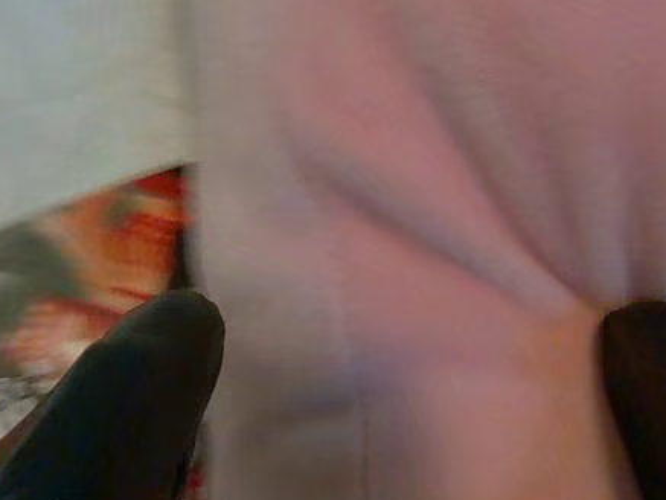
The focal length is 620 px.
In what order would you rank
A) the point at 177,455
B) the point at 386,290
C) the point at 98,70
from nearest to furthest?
1. the point at 177,455
2. the point at 386,290
3. the point at 98,70

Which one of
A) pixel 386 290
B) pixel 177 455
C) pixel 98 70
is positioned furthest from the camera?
pixel 98 70

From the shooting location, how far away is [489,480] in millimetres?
92

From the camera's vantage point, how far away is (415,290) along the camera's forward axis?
0.320 feet

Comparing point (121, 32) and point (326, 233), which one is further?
point (121, 32)

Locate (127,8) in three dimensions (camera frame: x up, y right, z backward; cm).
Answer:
(9.1, -7.7, -23.7)

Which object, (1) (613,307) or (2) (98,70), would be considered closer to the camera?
(1) (613,307)

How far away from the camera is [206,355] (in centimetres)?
9.0

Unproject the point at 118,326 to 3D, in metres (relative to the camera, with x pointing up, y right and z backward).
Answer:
(-0.011, -0.029, -0.085)

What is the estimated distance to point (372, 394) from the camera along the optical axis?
9.9 cm

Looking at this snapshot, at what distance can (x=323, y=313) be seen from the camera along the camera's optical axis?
9.7 centimetres

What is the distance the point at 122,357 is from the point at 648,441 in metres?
0.071

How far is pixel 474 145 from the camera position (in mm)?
91

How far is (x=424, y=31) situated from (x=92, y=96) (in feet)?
0.543

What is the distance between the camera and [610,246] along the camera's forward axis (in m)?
0.092

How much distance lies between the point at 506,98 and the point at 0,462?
0.076m

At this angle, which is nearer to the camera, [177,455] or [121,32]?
[177,455]

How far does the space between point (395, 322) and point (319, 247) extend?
0.017 meters

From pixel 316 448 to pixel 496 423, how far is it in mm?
29

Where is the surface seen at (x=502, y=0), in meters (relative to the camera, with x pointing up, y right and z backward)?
(0.034, 0.023, -0.084)

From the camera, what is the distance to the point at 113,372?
72 mm

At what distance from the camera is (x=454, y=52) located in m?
0.087

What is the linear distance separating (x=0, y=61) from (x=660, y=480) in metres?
0.229
